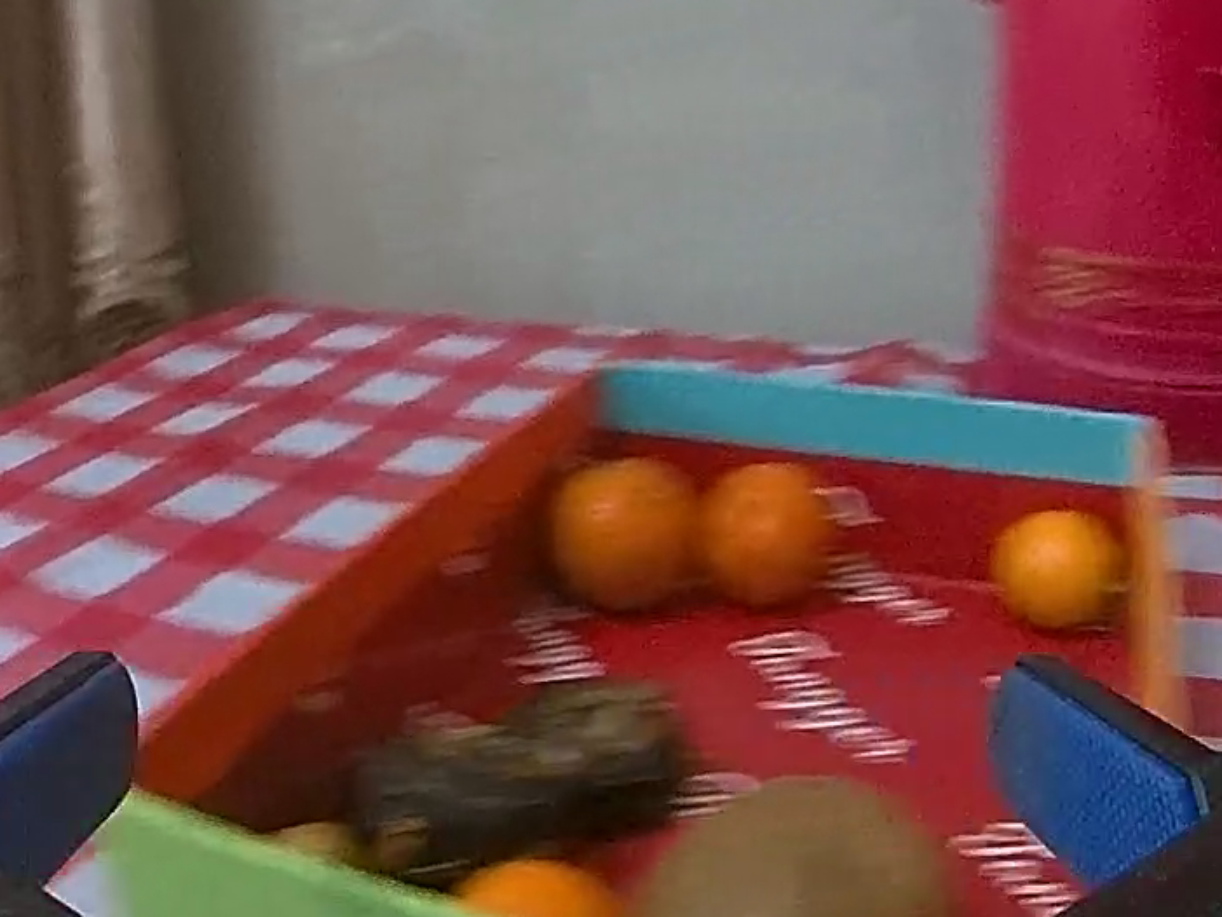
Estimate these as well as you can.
### Sweeping the gripper from the image's right edge toward its left edge, which object does it meet first, the brownish round fruit @ column 814, row 881 or the tangerine @ column 621, row 518?
the brownish round fruit

### When the tangerine @ column 621, row 518 is spotted after the brownish round fruit @ column 814, row 881 during a straight side-to-side glance across the photo, toward which side, left or right, is the glance moving?
left

